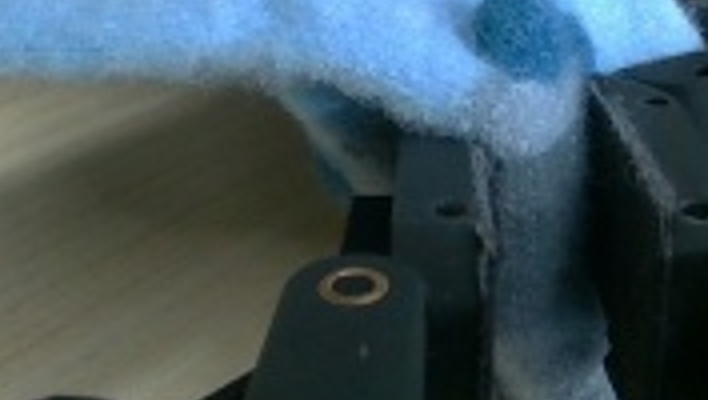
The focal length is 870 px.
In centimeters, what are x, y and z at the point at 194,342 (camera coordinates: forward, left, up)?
(13.0, 2.2, -2.0)

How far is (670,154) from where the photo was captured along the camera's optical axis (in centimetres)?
8.0

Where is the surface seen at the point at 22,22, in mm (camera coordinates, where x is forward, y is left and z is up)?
(103, 38, 21)

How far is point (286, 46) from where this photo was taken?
0.275 ft

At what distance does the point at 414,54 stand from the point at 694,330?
0.037m

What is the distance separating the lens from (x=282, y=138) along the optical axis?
0.146 meters

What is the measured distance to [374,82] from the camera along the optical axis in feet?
0.284

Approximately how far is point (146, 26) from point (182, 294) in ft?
0.183

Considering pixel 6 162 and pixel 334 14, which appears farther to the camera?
pixel 6 162

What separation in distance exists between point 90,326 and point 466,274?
66mm

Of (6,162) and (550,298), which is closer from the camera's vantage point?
(550,298)

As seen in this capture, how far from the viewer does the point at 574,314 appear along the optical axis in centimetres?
9.2

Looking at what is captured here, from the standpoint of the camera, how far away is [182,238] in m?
0.133

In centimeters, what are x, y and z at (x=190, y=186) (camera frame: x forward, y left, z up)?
(13.6, 2.4, 0.2)

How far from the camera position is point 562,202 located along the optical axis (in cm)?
9.4

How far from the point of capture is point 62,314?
0.122 meters

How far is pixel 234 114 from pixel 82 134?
0.079 ft

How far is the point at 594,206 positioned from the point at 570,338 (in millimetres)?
14

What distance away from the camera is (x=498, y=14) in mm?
92

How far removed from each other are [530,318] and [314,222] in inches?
2.36
